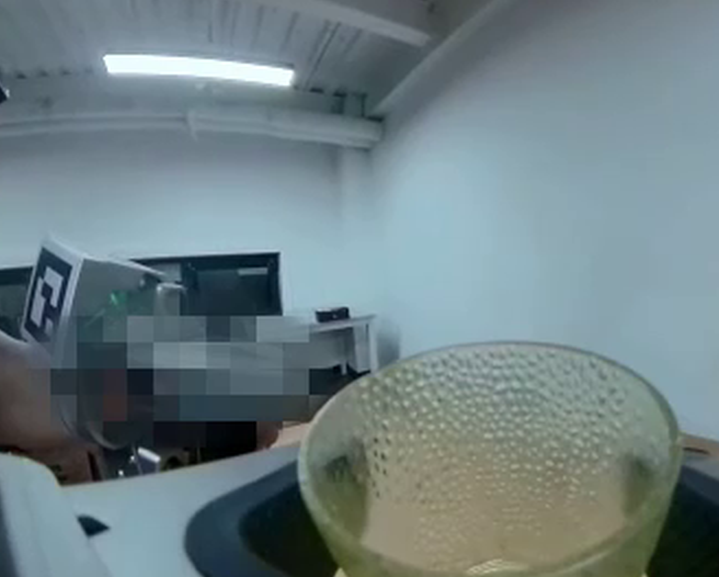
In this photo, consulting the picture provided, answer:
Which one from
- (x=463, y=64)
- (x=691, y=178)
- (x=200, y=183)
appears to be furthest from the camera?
(x=200, y=183)

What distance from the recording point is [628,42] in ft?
2.23

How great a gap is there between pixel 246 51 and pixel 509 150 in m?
2.08

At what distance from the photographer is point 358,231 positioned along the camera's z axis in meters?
2.98

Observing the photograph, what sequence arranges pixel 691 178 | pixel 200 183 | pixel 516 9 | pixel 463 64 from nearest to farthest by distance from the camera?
pixel 691 178 < pixel 516 9 < pixel 463 64 < pixel 200 183

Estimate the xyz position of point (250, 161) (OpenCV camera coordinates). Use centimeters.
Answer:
(-97.7, -106.9, 292.7)

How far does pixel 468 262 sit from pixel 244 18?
2069 millimetres

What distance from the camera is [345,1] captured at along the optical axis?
144.9 centimetres

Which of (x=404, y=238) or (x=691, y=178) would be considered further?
(x=404, y=238)

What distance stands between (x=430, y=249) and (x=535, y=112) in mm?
1048

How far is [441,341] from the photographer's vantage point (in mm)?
2028

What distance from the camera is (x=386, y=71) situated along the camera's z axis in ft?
7.39

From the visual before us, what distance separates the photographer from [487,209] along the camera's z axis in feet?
4.90

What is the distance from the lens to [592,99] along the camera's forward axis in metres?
0.87

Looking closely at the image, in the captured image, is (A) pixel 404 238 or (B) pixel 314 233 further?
(B) pixel 314 233

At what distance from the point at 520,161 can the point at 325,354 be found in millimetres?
2491

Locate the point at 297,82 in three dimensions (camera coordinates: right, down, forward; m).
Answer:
(-0.621, -1.696, 2.680)

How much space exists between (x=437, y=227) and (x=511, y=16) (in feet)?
3.92

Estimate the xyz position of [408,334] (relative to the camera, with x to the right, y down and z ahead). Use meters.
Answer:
(0.346, 0.337, 2.427)

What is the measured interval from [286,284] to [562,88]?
2.61m

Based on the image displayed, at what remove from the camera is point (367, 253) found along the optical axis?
2949 mm

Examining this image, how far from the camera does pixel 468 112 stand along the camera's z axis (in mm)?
1554
